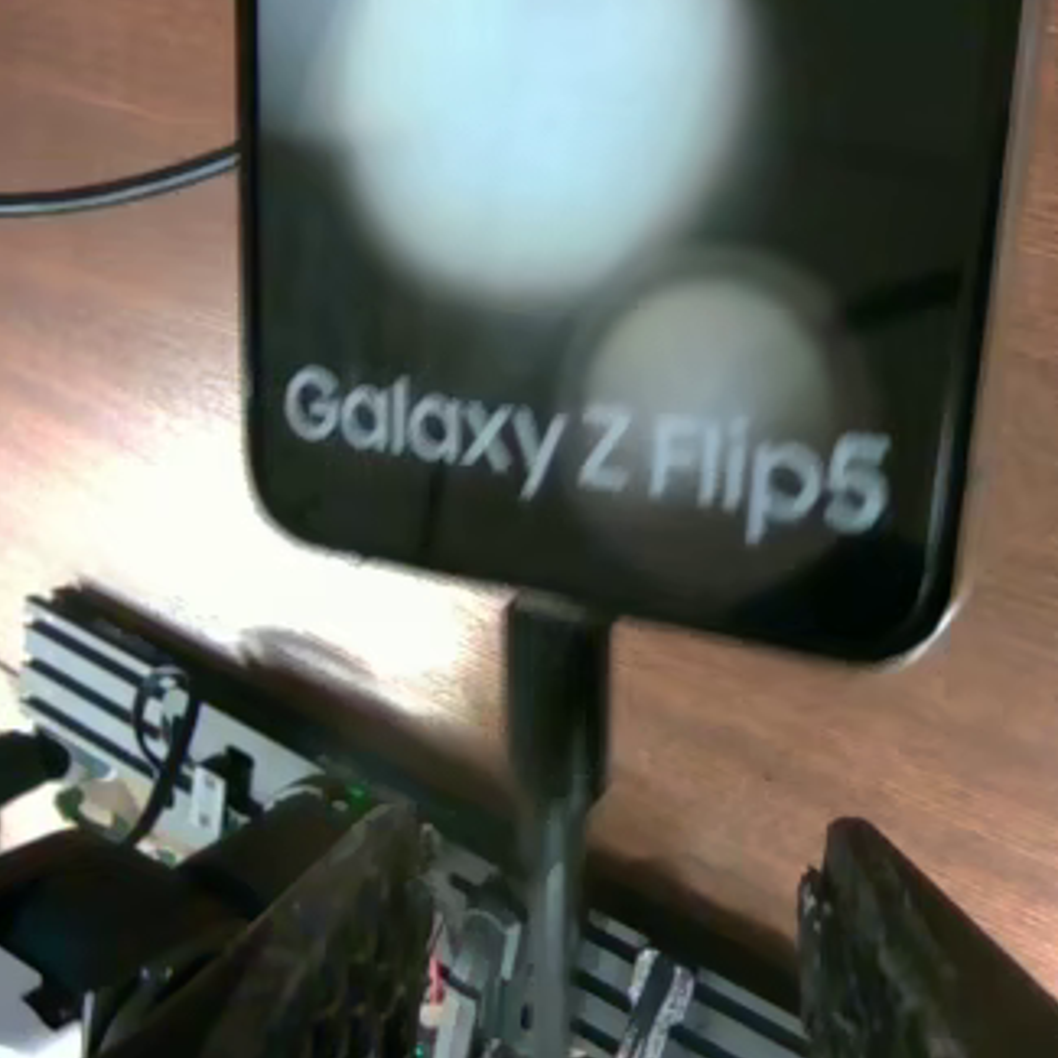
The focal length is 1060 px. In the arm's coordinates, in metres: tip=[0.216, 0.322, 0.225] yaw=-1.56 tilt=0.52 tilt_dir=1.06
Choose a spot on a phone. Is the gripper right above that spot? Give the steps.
Phone: pixel (626, 109)
Going straight down, the gripper lands at: (995, 470)
Error right in the image ≈ 0.000 m
Error up in the image ≈ 0.065 m
Image right, in the arm's axes = (cos(yaw), sin(yaw)) = (cos(-1.56), sin(-1.56)) = (0.011, -1.000)
Image up, in the arm's axes = (-sin(yaw), cos(yaw)) = (1.000, 0.011)
Move = error right × image right + error up × image up = 0.000 × (0.011, -1.000) + 0.065 × (1.000, 0.011) = (0.065, 0.001) m
New position = tip + move = (0.216, 0.322) + (0.065, 0.001) = (0.281, 0.323) m
Distance to move = √(0.065² + 0.001²) = 0.065 m
Lined up (within 0.02 m)? 0.065 ≥ 0.02, so no
